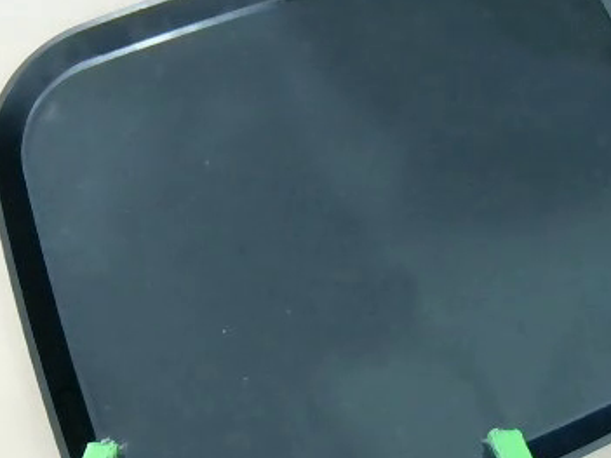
Find the distance between point (25,265) and the camera. -> Around 26.0 cm.
how far away is point (589,335) from the camera in this shot -> Around 27.0 cm.
What's the depth to point (28,58)? -> Around 27.9 cm.
How far is point (347,417) to point (608,178)? -> Around 17.2 cm.
